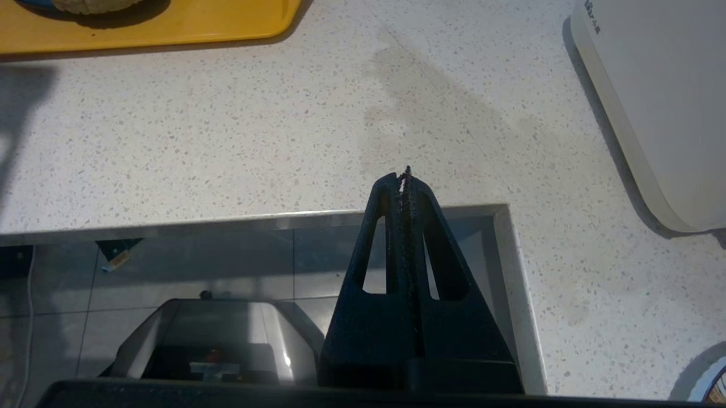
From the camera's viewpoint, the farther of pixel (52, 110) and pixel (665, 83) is pixel (52, 110).
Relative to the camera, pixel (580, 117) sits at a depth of 33 cm.
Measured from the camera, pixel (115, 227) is 29 cm away.
